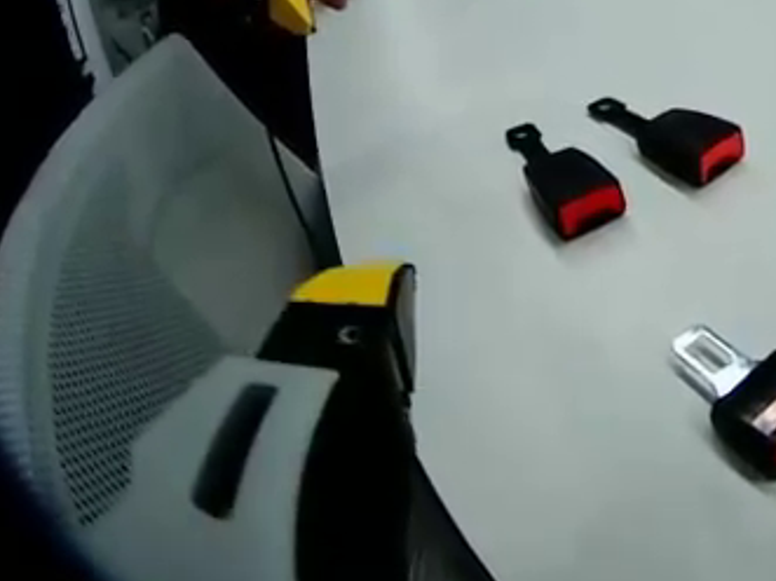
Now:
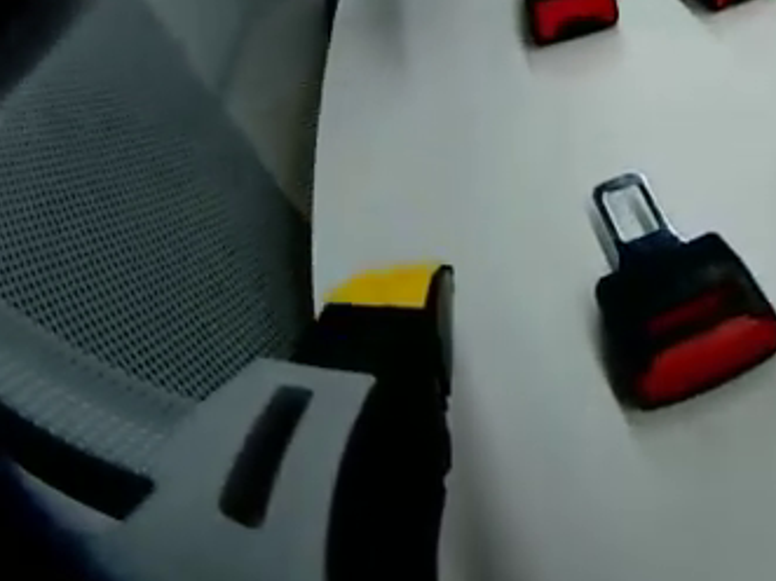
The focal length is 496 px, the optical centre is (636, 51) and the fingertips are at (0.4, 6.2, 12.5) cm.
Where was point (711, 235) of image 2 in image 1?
out of view
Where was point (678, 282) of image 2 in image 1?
[771, 385]
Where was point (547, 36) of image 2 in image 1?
[570, 233]
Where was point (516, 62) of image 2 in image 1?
[551, 259]
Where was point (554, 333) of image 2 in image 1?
[683, 451]
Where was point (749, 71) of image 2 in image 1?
[742, 229]
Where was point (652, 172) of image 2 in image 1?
[708, 320]
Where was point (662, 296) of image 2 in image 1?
[761, 399]
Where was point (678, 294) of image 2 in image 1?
[774, 393]
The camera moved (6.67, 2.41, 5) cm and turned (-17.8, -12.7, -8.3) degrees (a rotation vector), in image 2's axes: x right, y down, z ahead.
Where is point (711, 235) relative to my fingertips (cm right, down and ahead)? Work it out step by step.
In image 1: out of view, so can't triangulate
Depth ≈ 15.3 cm
Right of the camera ≈ 2.4 cm
Down from the camera ≈ 6.0 cm
From the fingertips = (right, down, depth) - fingertips = (2.4, 6.0, 15.3) - (0.4, 6.2, 12.5) = (2.0, -0.2, 2.8) cm
Would closing now pinch that exact spot? no
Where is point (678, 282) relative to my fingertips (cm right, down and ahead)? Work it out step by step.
In image 1: (771, 385)
Lens distortion: too large to triangulate
Depth ≈ 13.7 cm
Right of the camera ≈ 1.3 cm
Down from the camera ≈ 6.9 cm
From the fingertips = (right, down, depth) - fingertips = (1.3, 6.9, 13.7) - (0.4, 6.2, 12.5) = (0.9, 0.7, 1.2) cm
Would closing now pinch that exact spot? maybe
